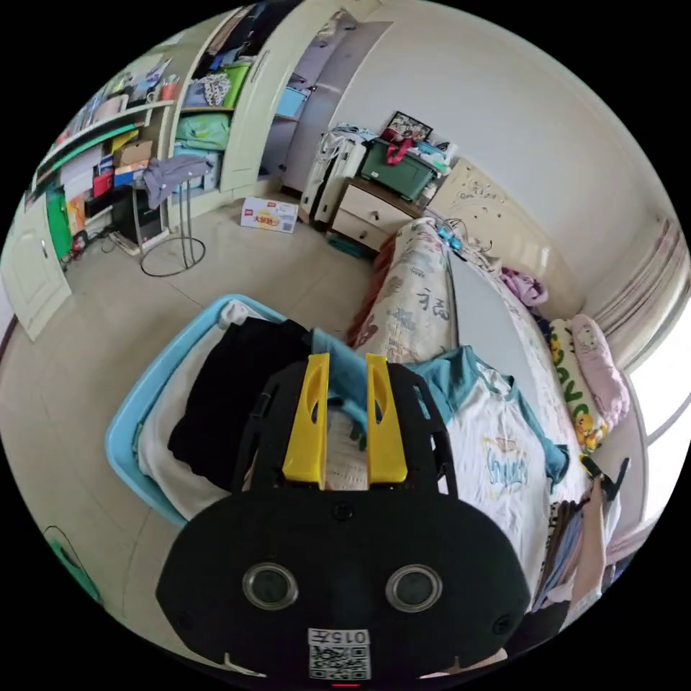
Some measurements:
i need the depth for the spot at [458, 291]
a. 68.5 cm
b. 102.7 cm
a

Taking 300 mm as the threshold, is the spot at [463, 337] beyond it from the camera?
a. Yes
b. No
a

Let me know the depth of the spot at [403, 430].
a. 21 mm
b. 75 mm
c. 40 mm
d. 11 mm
b

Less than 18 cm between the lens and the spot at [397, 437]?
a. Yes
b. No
a

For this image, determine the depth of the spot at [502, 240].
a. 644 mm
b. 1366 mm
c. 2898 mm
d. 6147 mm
b

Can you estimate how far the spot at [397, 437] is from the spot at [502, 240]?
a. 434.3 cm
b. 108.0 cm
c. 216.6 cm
c

